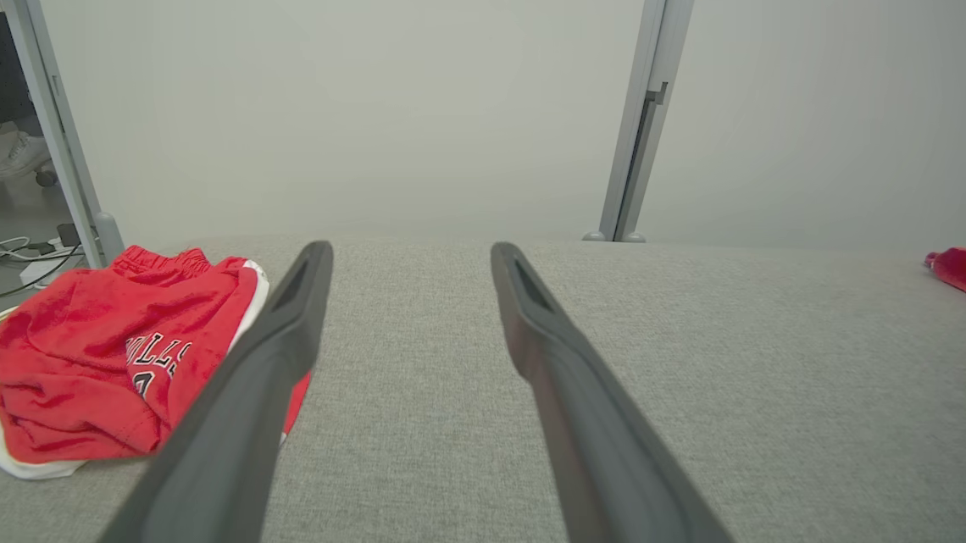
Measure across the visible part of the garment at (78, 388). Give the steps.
Real size ≈ 18.5 cm
Opposite edges: (15, 475), (176, 256)
Apparent size = √((176 - 15)² + (475 - 256)²) = 272 px
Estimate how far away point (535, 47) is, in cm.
63.3
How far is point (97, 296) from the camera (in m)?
0.309
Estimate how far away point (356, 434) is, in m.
0.233
